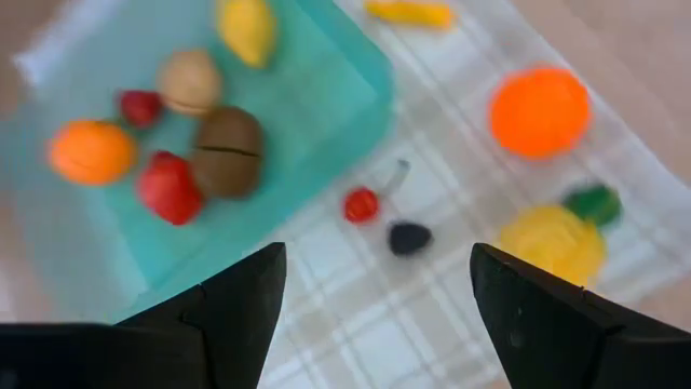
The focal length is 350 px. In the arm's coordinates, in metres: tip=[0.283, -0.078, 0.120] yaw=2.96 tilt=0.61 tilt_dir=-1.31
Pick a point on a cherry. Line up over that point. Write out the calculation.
Cherry: at (362, 203)
Where the gripper would land: (421, 263)
Offset right in the picture ~ -0.034 m
Offset up in the picture ~ 0.037 m
Picture right, in the arm's axes = (cos(yaw), sin(yaw)) = (cos(2.96), sin(2.96)) = (-0.984, 0.181)
Picture up, in the arm's axes = (-sin(yaw), cos(yaw)) = (-0.181, -0.984)
Move = offset right * picture right + offset up * picture up = -0.034 * (-0.984, 0.181) + 0.037 * (-0.181, -0.984) = (0.027, -0.043) m
New position = tip + move = (0.283, -0.078) + (0.027, -0.043) = (0.310, -0.121) m
Length of the move = sqrt(0.027**2 + (-0.043)**2) = 0.051 m
Lined up already (within 0.02 m)? 0.051 >= 0.02, so no
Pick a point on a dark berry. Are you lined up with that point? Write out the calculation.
Dark berry: at (410, 238)
Where the gripper would land: (421, 263)
Offset right in the picture ~ -0.005 m
Offset up in the picture ~ 0.014 m
Picture right, in the arm's axes = (cos(yaw), sin(yaw)) = (cos(2.96), sin(2.96)) = (-0.984, 0.181)
Picture up, in the arm's axes = (-sin(yaw), cos(yaw)) = (-0.181, -0.984)
Move = offset right * picture right + offset up * picture up = -0.005 * (-0.984, 0.181) + 0.014 * (-0.181, -0.984) = (0.002, -0.015) m
New position = tip + move = (0.283, -0.078) + (0.002, -0.015) = (0.285, -0.093) m
Length of the move = sqrt(0.002**2 + (-0.015)**2) = 0.015 m
Lined up (within 0.02 m)? 0.015 < 0.02, so yes
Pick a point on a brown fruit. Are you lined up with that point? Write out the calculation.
Brown fruit: at (228, 150)
Where the gripper would land: (421, 263)
Offset right in the picture ~ -0.115 m
Offset up in the picture ~ 0.072 m
Picture right, in the arm's axes = (cos(yaw), sin(yaw)) = (cos(2.96), sin(2.96)) = (-0.984, 0.181)
Picture up, in the arm's axes = (-sin(yaw), cos(yaw)) = (-0.181, -0.984)
Move = offset right * picture right + offset up * picture up = -0.115 * (-0.984, 0.181) + 0.072 * (-0.181, -0.984) = (0.100, -0.092) m
New position = tip + move = (0.283, -0.078) + (0.100, -0.092) = (0.383, -0.170) m
Length of the move = sqrt(0.100**2 + (-0.092)**2) = 0.136 m
Lined up (within 0.02 m)? 0.136 >= 0.02, so no
